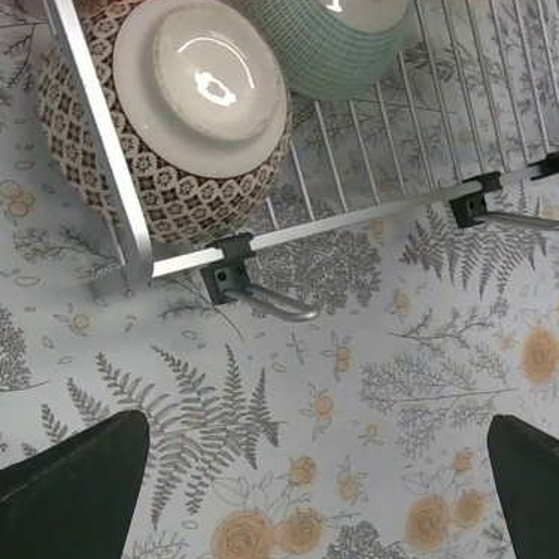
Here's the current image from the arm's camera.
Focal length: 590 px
Question: If this photo were cropped to just its left half, would most of the brown-patterned bowl located at (190, 75) survive the crop?
Answer: Yes

Question: Would the part of the dish rack located at (488, 67) be in the half of this photo touching the neighbouring image if the neighbour went on the left?
Answer: No

